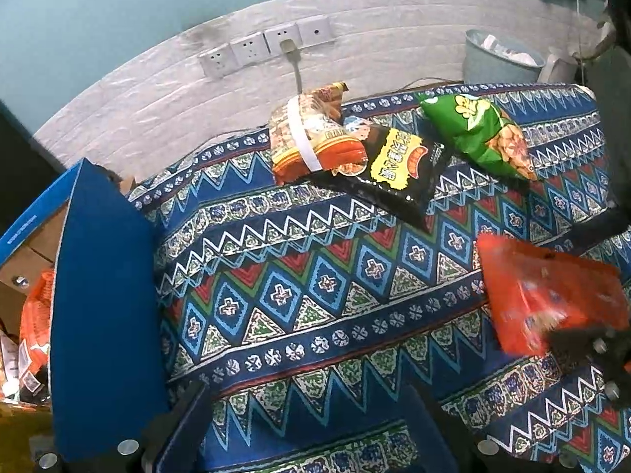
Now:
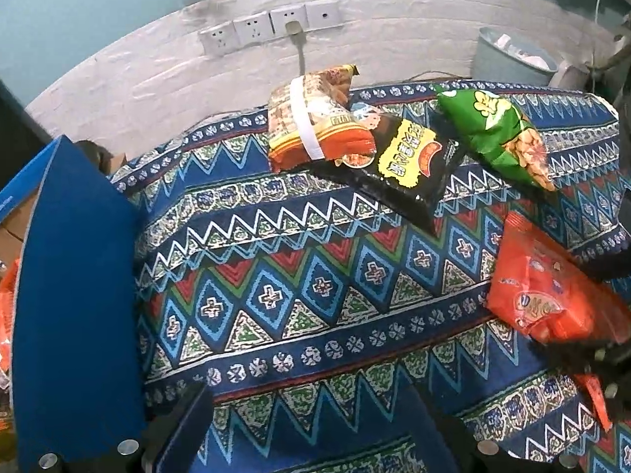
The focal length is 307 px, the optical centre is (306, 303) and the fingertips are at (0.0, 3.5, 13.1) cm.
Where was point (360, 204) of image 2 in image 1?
[357, 209]
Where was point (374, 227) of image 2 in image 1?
[372, 228]
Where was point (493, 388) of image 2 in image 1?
[492, 367]
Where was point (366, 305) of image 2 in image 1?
[367, 297]
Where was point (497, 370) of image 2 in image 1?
[494, 350]
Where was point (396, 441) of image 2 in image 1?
[402, 420]
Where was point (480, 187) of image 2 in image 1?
[469, 185]
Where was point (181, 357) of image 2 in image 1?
[202, 353]
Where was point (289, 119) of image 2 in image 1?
[288, 136]
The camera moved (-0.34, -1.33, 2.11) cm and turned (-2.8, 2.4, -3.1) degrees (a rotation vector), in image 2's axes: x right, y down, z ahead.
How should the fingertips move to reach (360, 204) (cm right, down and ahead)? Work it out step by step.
In image 1: (357, 209)
Lens distortion: too large to triangulate
Estimated depth ≈ 21.5 cm
Right of the camera ≈ 3.9 cm
Down from the camera ≈ -7.3 cm
From the fingertips = (right, down, depth) - fingertips = (3.9, -7.3, 21.5) - (0.0, 3.5, 13.1) = (3.9, -10.8, 8.4) cm
Between the fingers? no
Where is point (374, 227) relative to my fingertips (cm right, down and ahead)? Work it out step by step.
In image 1: (372, 228)
Lens distortion: small
Corrected for the turn = (372, 228) rotated by (2.8, -2.4, 3.1) degrees = (364, 216)
Disparity in y = 216 - 227 = -11 px
Pixels from centre = 216 - 303 = -87 px
Depth = (focal length × move down - pixels from centre × move ahead) / disparity = (307 × (-1.33) - (-87) × 2.11) / (-11) = (-408.31 - (-183.57)) / (-11) = -224.74 / (-11) = 20.4 cm
Right of the camera ≈ 4.7 cm
Down from the camera ≈ -5.2 cm
From the fingertips = (right, down, depth) - fingertips = (4.7, -5.2, 20.4) - (0.0, 3.5, 13.1) = (4.7, -8.7, 7.3) cm
Between the fingers? no
